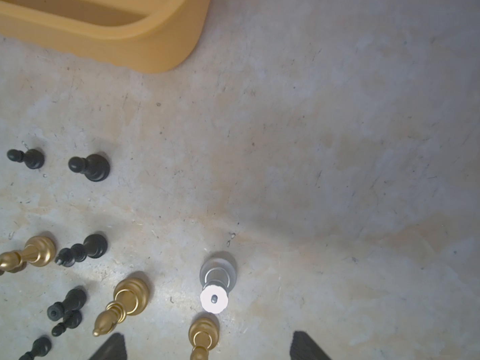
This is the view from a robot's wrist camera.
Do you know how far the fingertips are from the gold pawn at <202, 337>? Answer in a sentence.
The gold pawn at <202, 337> is located 4.0 inches from the end effector's fingertips.
